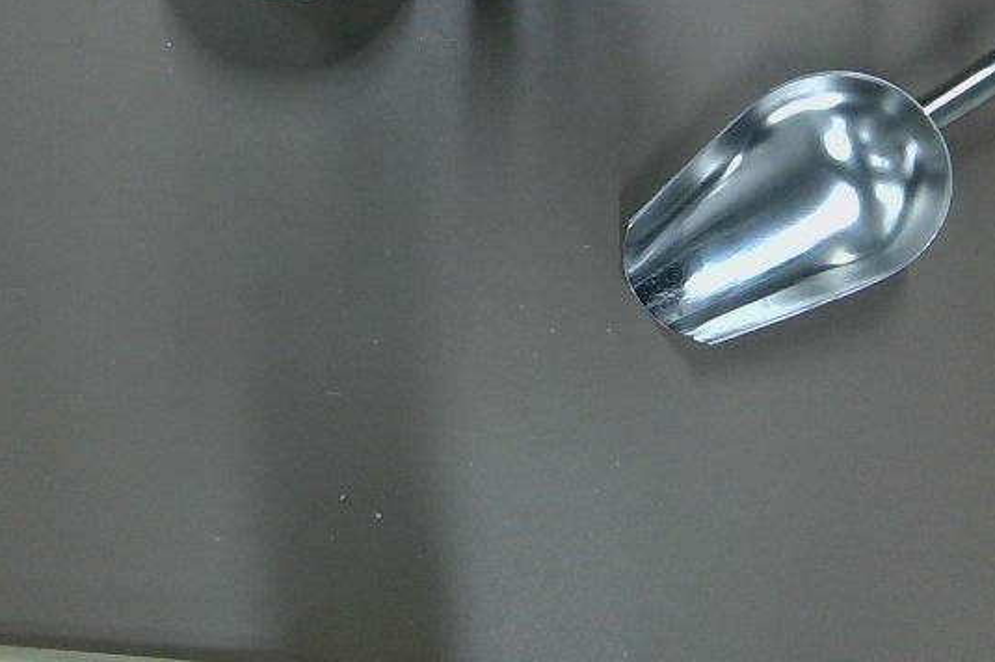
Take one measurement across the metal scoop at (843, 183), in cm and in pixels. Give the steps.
True span ≈ 9.9 cm
Edges: (800, 76), (882, 280)
Apparent span = √((882 - 800)² + (280 - 76)²) = 220 px
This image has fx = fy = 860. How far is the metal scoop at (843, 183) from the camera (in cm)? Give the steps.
Distance = focal length × true span / apparent span = 860 × 9.9 / 220 = 38.7 cm
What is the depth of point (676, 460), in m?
0.409
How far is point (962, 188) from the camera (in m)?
0.419
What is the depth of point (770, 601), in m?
0.399
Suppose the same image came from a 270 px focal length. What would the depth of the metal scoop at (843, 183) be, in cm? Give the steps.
Distance = focal length × true span / apparent span = 270 × 9.9 / 220 = 12.2 cm
